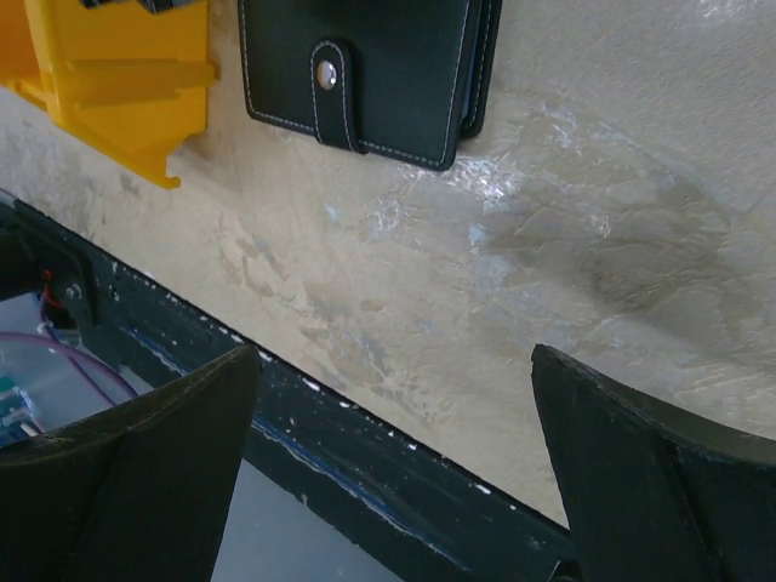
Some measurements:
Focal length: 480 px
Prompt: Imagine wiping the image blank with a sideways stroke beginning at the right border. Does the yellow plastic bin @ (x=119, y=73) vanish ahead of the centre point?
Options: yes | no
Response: no

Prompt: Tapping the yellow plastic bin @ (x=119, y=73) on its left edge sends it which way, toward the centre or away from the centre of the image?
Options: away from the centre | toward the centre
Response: toward the centre

